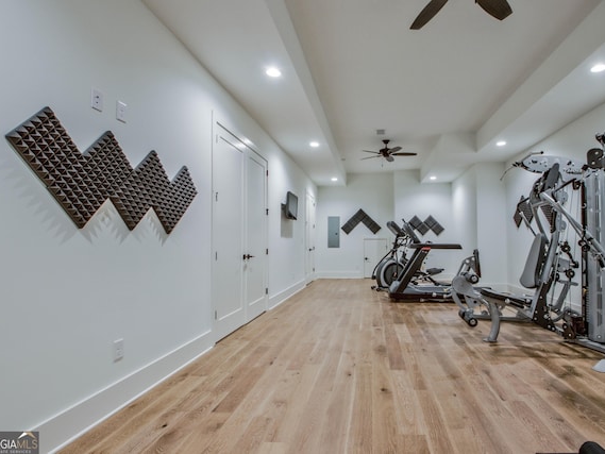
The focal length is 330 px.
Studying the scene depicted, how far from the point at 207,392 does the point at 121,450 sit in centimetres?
70

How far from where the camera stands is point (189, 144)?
297 centimetres

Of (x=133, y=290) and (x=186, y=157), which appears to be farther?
(x=186, y=157)

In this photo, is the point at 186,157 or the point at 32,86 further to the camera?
the point at 186,157

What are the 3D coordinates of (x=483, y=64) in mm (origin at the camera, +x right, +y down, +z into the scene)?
(2136, -1920, 3802)

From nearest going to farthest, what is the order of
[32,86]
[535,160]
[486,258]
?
[32,86] → [535,160] → [486,258]

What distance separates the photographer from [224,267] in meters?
3.69

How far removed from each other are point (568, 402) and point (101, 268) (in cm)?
304

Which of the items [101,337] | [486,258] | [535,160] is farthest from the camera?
[486,258]

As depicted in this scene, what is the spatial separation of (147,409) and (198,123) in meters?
2.36

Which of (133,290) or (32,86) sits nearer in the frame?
(32,86)

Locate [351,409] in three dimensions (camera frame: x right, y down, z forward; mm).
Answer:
(305, 1135, 2024)

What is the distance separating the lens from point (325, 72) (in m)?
4.08

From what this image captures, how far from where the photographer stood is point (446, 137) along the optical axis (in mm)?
6336

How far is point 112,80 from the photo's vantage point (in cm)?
208

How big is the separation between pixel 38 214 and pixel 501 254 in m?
7.51

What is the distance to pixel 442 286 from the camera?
6.32 meters

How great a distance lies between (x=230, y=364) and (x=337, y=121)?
4437mm

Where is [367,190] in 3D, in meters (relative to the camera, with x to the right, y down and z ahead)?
(2.00, -1.11, 10.01)

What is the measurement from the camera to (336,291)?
283 inches

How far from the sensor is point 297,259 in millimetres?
7295

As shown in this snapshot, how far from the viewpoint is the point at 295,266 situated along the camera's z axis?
23.3 feet

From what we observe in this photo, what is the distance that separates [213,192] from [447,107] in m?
3.94
